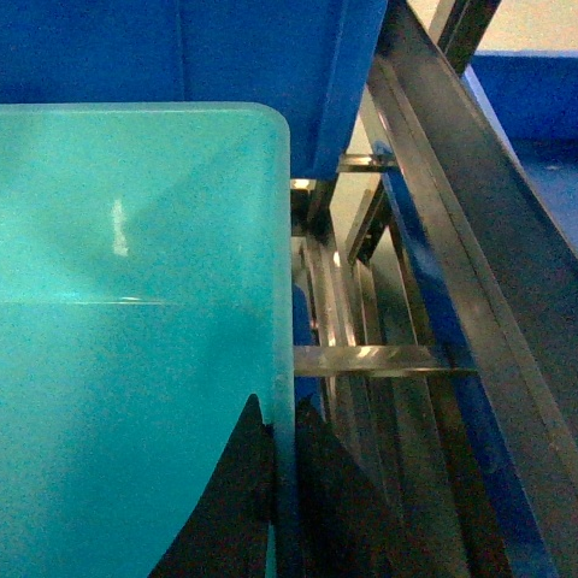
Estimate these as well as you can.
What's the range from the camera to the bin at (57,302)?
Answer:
229 millimetres
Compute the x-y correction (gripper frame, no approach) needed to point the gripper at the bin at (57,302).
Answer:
left: 96 millimetres; down: 48 millimetres
